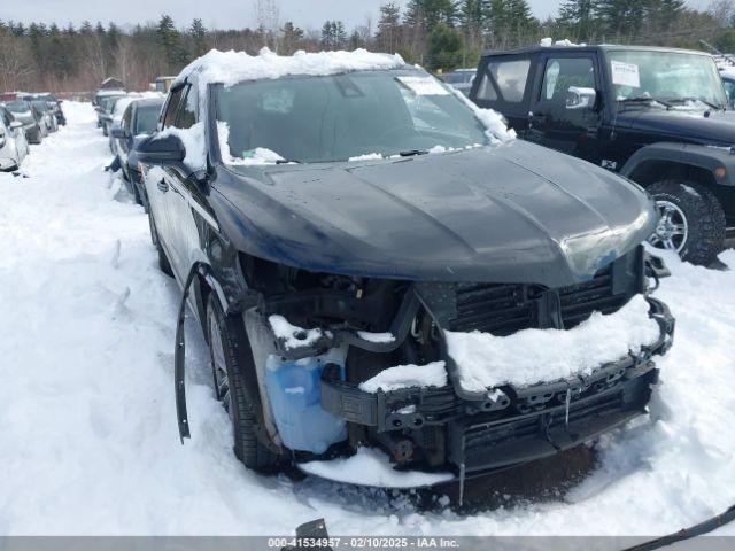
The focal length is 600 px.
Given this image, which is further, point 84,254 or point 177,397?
point 84,254

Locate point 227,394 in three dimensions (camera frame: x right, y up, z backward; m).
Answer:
(-0.68, -0.58, -2.94)

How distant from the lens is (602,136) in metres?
5.74

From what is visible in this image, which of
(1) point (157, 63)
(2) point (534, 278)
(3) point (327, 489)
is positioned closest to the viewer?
(2) point (534, 278)

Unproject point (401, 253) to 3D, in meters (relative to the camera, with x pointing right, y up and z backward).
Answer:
(0.12, 0.08, -2.15)

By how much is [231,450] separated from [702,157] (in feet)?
14.5

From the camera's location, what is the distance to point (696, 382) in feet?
10.7

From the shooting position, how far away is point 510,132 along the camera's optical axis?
3.87 m

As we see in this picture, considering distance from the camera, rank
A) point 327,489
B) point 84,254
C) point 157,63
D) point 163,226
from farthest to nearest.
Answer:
point 157,63 → point 84,254 → point 163,226 → point 327,489

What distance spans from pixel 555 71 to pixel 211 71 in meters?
4.00

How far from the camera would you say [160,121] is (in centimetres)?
516

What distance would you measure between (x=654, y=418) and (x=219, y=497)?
2.10 meters

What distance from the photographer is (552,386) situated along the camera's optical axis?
2195 millimetres

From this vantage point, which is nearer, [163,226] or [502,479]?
[502,479]

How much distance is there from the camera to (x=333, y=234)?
7.32ft

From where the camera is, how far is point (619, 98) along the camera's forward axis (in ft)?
18.7

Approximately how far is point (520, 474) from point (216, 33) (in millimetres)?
61328

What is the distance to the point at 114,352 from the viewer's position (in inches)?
151

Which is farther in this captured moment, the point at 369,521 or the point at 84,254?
the point at 84,254

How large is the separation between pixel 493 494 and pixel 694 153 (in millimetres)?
3836

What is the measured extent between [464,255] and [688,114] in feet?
15.1

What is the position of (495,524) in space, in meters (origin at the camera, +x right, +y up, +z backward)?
(0.50, -0.97, -2.34)

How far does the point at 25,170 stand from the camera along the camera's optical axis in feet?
44.2
